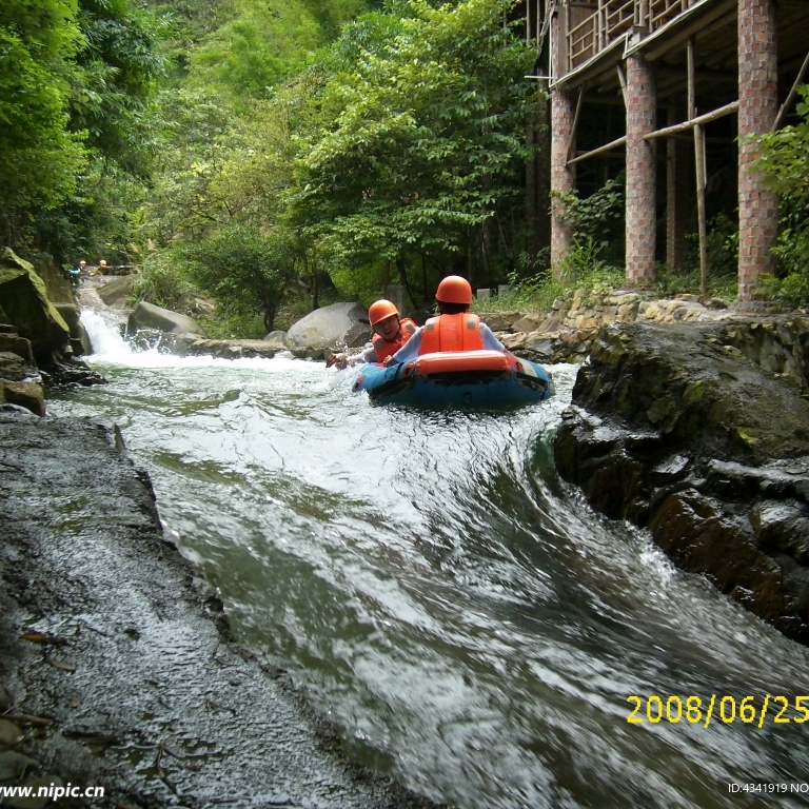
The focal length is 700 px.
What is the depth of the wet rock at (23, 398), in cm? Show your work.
Edge pixels: (3, 386), (45, 404)
Actual span ≈ 33.3 cm
Span in the image = √((45 − 3)² + (404 − 386)²) = 46 px
Depth = focal length × actual span / span in the image = 700 × 33.3 / 46 = 506.7 cm
